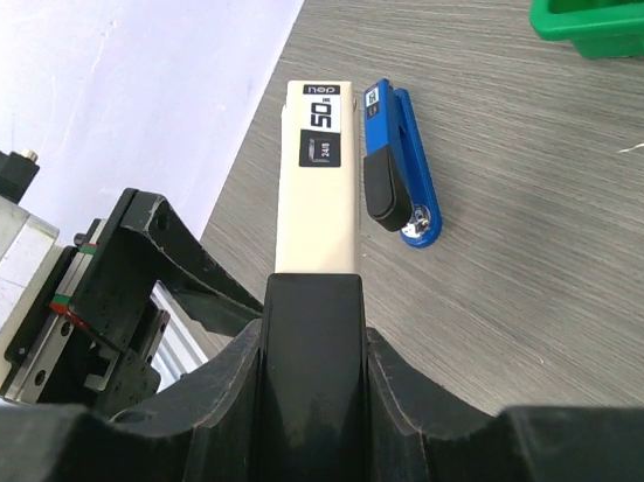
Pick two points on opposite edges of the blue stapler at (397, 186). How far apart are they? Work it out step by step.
Actual size ≈ 14.5 cm
Opposite edges: (371, 88), (413, 246)
Size in pixels = sqrt((413 - 371)^2 + (246 - 88)^2) = 163 px
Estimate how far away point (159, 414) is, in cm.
7.5
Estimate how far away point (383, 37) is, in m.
0.45
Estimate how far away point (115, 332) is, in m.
0.20
